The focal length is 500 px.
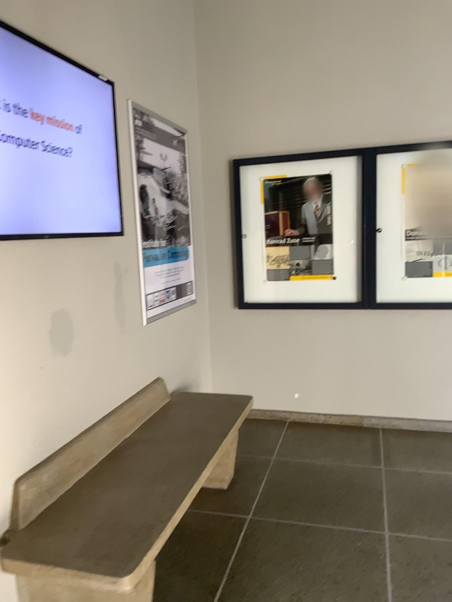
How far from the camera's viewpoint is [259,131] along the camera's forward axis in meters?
3.68

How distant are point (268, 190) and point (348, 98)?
83cm

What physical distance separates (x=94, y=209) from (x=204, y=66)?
202 centimetres

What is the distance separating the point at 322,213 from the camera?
3639 millimetres

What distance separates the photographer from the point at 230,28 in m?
3.63

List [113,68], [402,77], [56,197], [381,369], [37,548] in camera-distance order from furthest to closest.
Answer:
1. [381,369]
2. [402,77]
3. [113,68]
4. [56,197]
5. [37,548]

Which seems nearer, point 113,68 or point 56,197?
point 56,197

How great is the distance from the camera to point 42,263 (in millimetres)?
2006

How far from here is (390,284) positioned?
3561mm

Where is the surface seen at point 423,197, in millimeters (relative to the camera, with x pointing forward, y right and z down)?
(3428, 1341, -694)

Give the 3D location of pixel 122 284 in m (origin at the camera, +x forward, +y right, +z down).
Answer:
(2.66, -0.55, -0.08)

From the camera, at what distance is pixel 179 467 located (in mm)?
2195

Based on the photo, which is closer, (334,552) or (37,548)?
(37,548)

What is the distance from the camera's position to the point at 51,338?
2064 millimetres

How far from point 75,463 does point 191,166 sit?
2.41 m

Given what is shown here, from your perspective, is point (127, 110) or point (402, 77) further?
point (402, 77)

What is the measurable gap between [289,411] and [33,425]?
2.34m

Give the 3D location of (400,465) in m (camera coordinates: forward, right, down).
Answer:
(3.09, 1.06, 1.02)

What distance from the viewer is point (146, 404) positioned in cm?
277

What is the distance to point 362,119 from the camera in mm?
3471

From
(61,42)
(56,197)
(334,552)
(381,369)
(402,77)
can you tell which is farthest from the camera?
(381,369)

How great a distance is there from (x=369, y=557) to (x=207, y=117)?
120 inches

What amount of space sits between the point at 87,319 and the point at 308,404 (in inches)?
83.7
